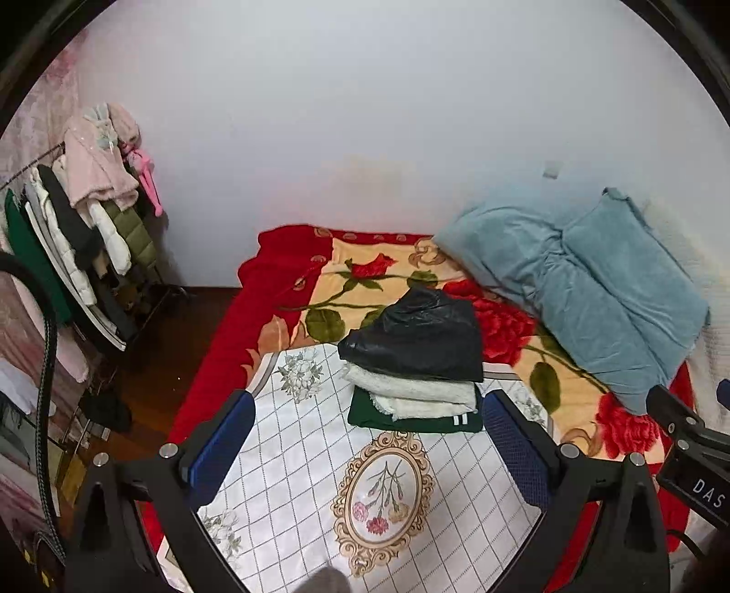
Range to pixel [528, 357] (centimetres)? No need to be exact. 79 centimetres
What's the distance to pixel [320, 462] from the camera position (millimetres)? 567 millimetres
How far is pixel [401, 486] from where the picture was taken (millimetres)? 546 millimetres
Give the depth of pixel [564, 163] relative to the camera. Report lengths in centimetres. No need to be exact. 93 centimetres
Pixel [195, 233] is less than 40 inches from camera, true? Nope
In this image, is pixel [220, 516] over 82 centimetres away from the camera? Nope
